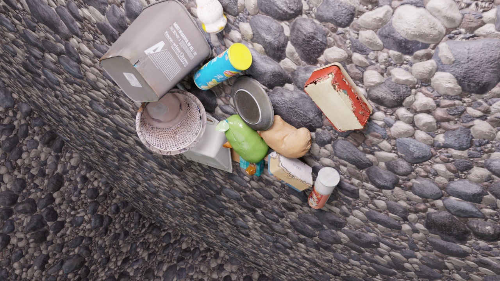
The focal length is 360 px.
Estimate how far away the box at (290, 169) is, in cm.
120.2
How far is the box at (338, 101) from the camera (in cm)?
86.1
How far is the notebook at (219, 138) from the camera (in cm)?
139.4
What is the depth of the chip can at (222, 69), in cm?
100.0
